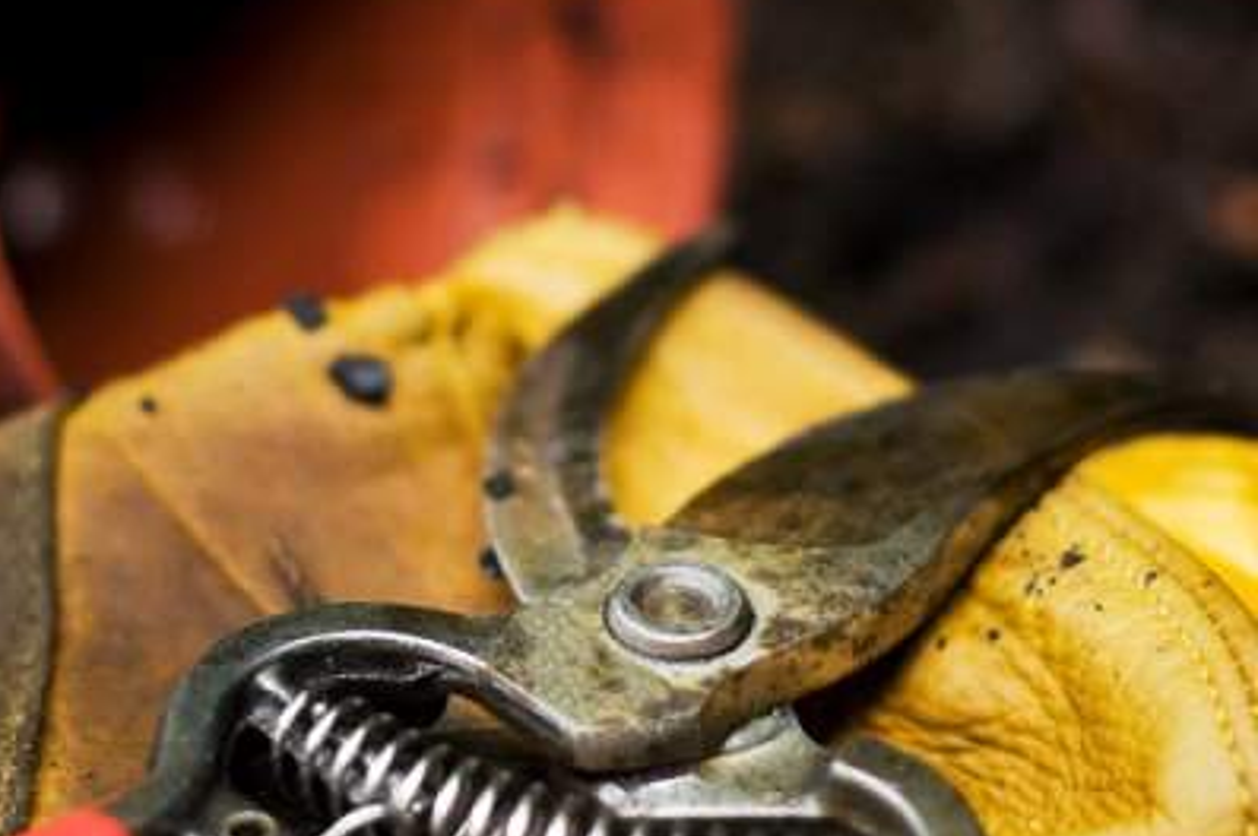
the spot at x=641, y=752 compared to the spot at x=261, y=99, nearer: The spot at x=641, y=752.
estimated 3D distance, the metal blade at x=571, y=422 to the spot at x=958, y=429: 32 mm.
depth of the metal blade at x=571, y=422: 343 mm.
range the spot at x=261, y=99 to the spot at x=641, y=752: 158 mm.
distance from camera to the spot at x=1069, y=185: 472 mm.
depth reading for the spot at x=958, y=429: 337 mm.
